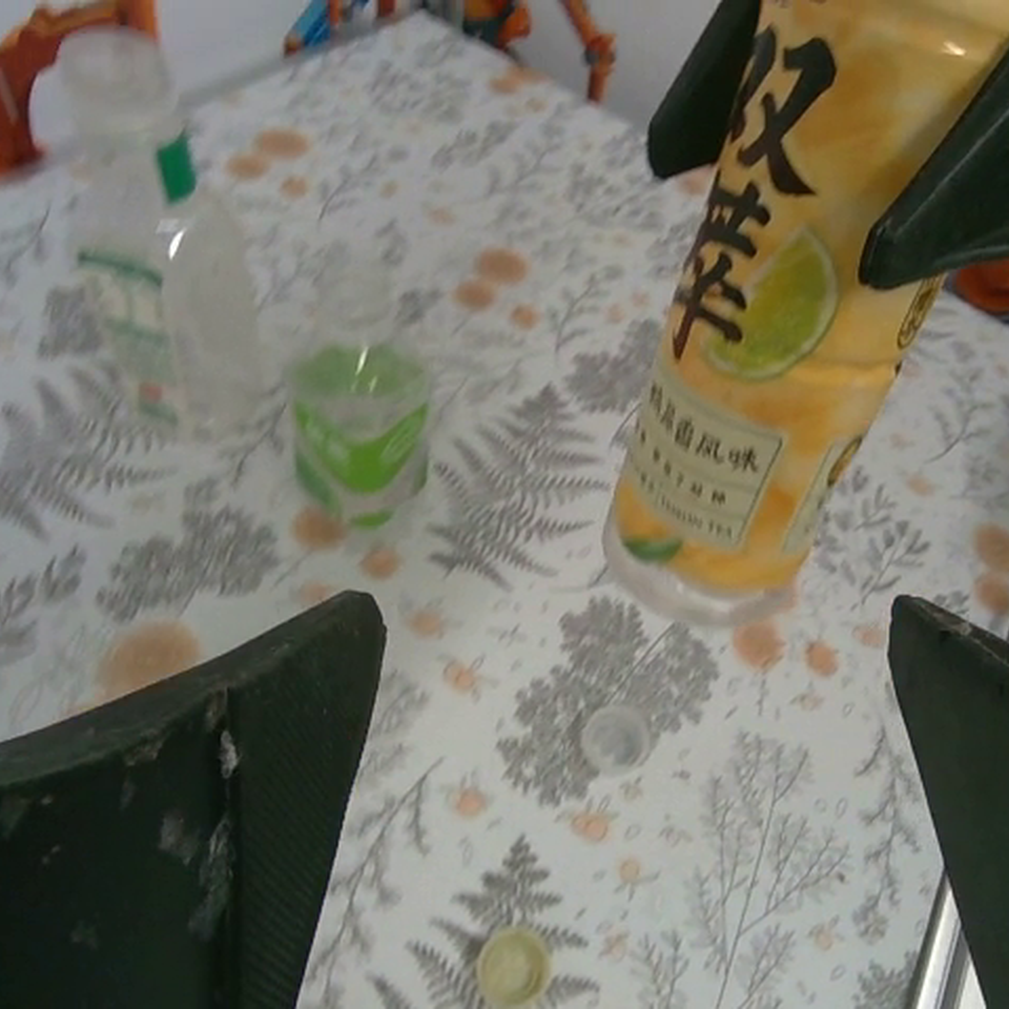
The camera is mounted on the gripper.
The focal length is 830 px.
which direction does the green bottle at column 358, row 434 need to be dragged to reach the amber bottle at column 770, row 398, right or left?
right
To reach where the yellowish cap at column 516, row 965 sits, must the amber bottle at column 770, row 398 move closer to the camera or farther from the camera?
farther
For the yellowish cap at column 516, row 965 to end up at the green bottle at column 358, row 434, does it shift right or left?
left
Is the 9 centimetres opening of the gripper too small for the green bottle at column 358, row 434?
nope
